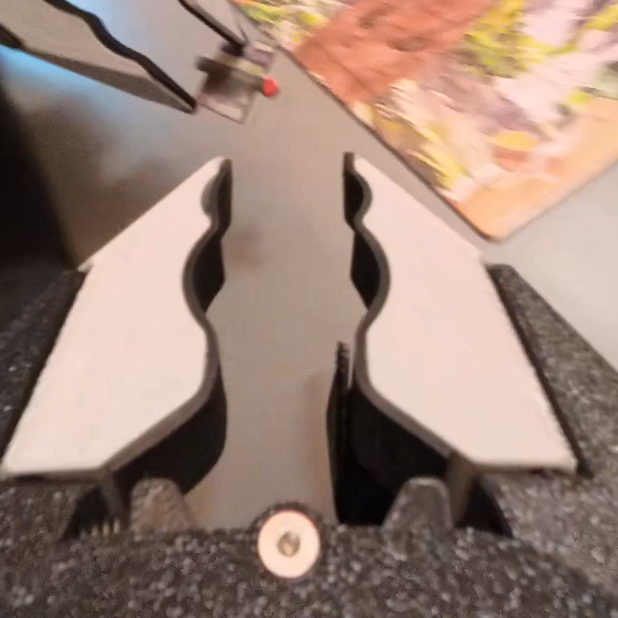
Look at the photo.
Say the depth of the spot at pixel <262, 466>.
(a) 28.5 centimetres
(b) 20.2 centimetres
b
Checking: how far is the spot at pixel <54, 2> from the spot at pixel <278, 507>?
(a) 19.4 centimetres
(b) 12.1 centimetres
(c) 7.5 centimetres
(d) 31.2 centimetres
a
whether the spot at pixel <23, 285> is farther from the viewer than the spot at pixel <118, 615>
(a) Yes
(b) No
a
In this image, which is closer: the spot at pixel <425, 15> or the spot at pixel <54, 2>?
(a) the spot at pixel <425, 15>
(b) the spot at pixel <54, 2>
b
